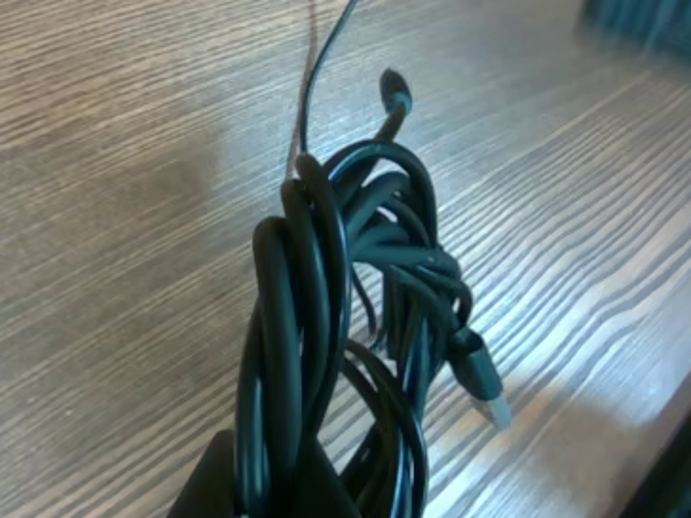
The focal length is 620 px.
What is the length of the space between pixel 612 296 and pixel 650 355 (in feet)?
0.176

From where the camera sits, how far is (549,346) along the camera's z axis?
0.396 meters

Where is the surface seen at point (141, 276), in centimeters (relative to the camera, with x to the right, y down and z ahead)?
(-8.7, 0.7, 25.3)

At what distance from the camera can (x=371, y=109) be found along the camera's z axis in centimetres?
33.7

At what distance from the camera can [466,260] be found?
36.3cm

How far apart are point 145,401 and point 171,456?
0.085 ft

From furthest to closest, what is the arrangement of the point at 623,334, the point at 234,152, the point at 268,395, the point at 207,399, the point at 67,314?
the point at 623,334, the point at 234,152, the point at 207,399, the point at 67,314, the point at 268,395

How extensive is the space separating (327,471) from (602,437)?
38.4cm

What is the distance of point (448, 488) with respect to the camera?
1.102 feet

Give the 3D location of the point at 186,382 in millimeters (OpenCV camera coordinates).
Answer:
(-68, 53, 259)

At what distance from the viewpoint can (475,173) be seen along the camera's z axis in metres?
0.377

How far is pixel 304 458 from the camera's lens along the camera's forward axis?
0.080 metres

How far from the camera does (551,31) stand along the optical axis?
43.8 cm

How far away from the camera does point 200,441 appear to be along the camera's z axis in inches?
10.21

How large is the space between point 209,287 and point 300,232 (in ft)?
0.609

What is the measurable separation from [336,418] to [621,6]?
0.731 feet

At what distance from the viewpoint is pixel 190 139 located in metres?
0.273

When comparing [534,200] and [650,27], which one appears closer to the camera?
[650,27]

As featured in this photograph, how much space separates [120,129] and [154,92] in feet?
0.082

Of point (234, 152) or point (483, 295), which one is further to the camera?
point (483, 295)

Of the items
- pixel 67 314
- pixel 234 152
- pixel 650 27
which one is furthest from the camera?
pixel 234 152

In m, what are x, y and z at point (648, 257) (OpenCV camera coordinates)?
(0.214, -0.002, 0.468)
